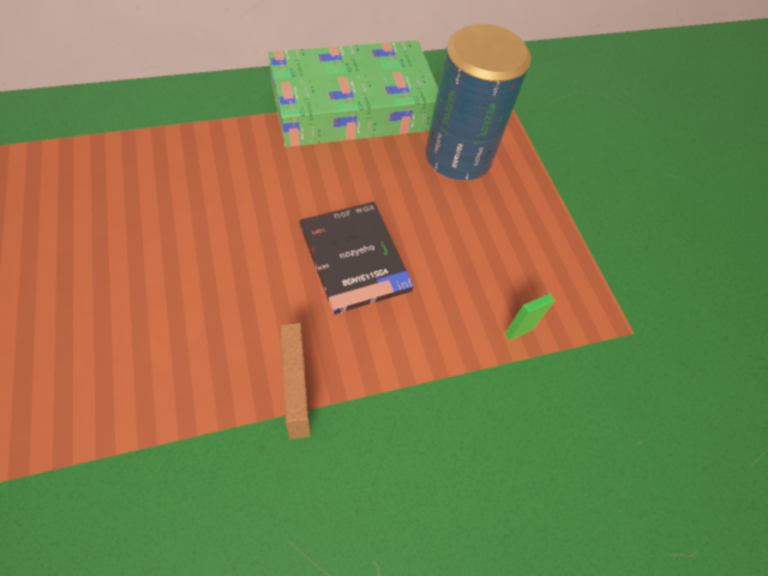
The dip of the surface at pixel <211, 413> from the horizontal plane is 0 deg.
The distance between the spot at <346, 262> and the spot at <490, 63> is 19 centimeters.
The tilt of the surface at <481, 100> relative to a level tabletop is 90 deg.
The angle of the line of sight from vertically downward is 31 deg.
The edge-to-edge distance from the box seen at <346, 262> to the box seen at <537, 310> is 8 centimeters.
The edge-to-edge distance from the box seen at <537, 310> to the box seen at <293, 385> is 16 centimeters.
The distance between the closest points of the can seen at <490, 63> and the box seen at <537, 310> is 15 centimeters.
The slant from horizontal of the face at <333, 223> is 0 deg.
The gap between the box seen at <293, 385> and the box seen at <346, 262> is 4 centimeters.
